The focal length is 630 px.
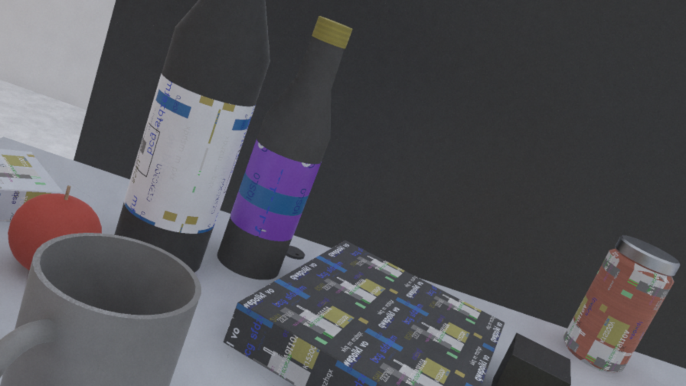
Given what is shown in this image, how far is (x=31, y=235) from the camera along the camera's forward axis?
42.1 cm

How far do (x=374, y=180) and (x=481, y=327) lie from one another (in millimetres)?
456

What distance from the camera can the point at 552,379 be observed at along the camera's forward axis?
0.491 metres

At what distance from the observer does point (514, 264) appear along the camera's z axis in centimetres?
103.8

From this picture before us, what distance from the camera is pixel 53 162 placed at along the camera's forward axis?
639mm

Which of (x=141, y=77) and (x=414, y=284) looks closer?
(x=414, y=284)

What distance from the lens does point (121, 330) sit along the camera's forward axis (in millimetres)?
275

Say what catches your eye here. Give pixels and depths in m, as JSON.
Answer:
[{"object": "jar", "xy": [620, 304], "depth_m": 0.637}, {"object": "box", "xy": [363, 326], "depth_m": 0.478}, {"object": "bottle", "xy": [285, 161], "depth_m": 0.531}]

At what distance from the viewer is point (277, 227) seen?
21.70 inches

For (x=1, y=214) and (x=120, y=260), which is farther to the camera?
(x=1, y=214)

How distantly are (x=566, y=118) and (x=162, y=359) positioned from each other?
2.680ft

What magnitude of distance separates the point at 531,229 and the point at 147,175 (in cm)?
70.3

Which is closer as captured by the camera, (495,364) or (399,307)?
(399,307)

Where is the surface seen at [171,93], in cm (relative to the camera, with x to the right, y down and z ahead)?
(-12.8, -7.4, 47.1)

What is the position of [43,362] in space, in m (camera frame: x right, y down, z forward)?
(-0.132, 0.075, 0.279)

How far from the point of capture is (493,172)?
0.990m

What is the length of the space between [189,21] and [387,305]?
0.273 metres

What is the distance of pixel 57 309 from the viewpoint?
27.2 cm
